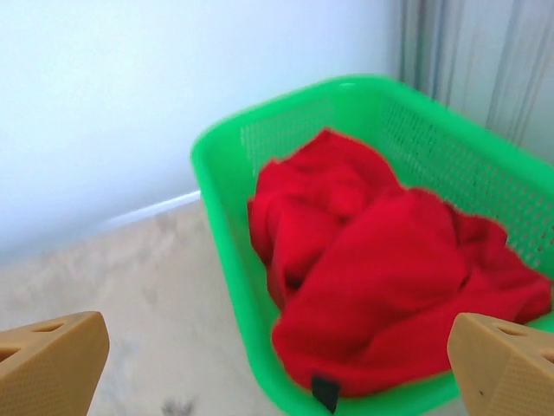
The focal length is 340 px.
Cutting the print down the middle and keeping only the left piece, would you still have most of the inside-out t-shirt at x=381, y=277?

no

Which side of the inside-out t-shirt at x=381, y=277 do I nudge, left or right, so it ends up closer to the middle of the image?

right

